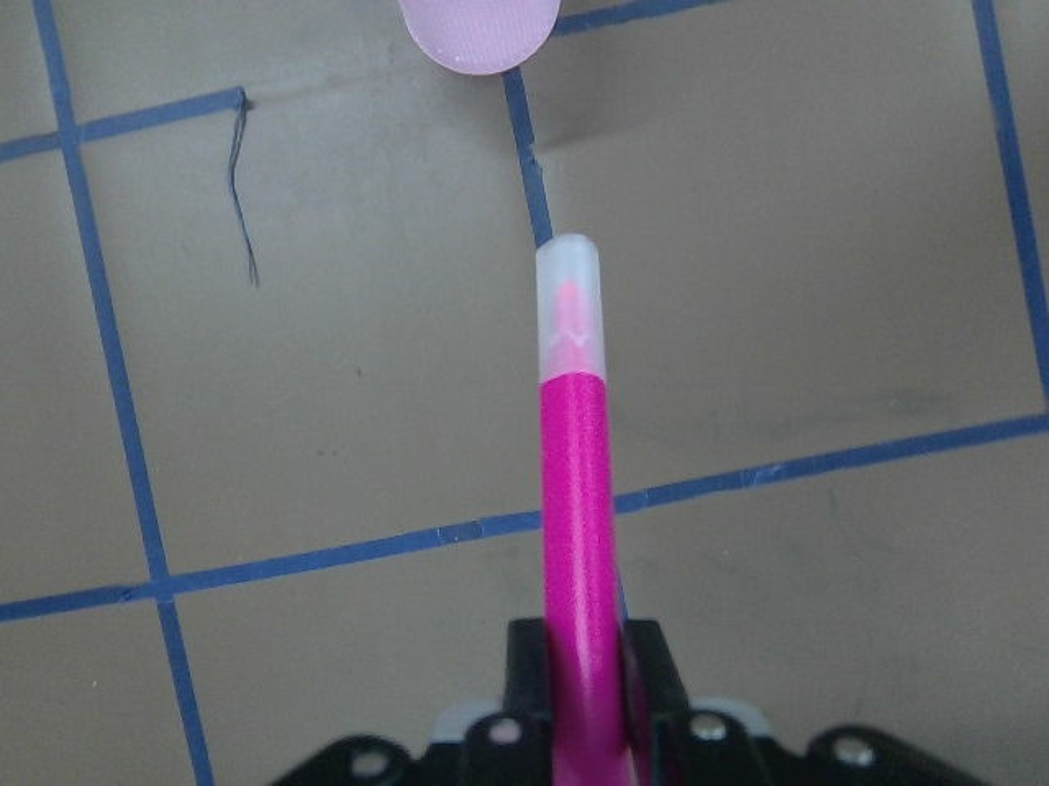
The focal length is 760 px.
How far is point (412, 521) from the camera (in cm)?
40.9
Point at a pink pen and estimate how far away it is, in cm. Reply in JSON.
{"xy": [592, 757], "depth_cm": 13.8}
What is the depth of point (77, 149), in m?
0.410
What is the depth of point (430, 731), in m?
0.413
